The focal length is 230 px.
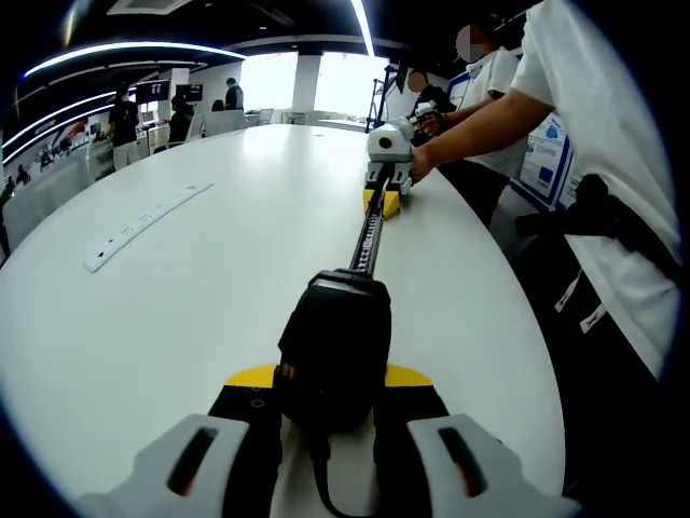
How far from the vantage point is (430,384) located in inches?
3.47

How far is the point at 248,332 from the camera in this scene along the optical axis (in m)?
0.160

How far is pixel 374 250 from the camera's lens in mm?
265

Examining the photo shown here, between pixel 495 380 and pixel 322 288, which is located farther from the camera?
pixel 495 380

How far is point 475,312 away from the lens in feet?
0.697

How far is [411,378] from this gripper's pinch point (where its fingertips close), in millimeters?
37

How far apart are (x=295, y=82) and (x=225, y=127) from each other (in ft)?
15.166

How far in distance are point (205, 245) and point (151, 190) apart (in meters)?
0.307

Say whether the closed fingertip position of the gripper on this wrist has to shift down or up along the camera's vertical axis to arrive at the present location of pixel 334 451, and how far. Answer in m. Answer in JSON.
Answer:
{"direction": "down", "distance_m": 0.055}

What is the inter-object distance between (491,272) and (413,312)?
6.75 inches

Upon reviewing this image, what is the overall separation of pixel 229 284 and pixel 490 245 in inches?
16.14

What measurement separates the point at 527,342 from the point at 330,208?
0.332 meters

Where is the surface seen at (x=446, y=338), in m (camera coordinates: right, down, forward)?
(0.096, 0.067, 0.183)

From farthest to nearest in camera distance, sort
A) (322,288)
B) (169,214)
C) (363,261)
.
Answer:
(169,214), (363,261), (322,288)

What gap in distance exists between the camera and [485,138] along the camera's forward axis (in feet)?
1.040

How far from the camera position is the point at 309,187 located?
41.6cm

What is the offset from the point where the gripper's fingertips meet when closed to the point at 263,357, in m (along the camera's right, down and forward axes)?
(-0.058, 0.009, 0.031)

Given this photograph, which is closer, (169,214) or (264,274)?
(264,274)

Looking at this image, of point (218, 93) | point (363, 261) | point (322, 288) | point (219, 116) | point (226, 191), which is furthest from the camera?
point (218, 93)

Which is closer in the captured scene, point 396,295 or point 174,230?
point 396,295

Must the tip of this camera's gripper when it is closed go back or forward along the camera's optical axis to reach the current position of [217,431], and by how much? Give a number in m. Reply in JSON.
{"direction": "back", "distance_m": 0.065}

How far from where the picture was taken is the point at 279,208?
32.5 centimetres

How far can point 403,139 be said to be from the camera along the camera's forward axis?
33.7cm

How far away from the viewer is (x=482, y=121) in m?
0.302

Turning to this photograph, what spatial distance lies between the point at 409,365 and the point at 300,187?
1.176 feet

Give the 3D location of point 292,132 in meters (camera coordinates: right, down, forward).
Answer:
(-0.272, -0.749, 1.130)

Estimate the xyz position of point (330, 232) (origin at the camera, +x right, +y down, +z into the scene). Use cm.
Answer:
(-1.3, -4.0, 29.2)
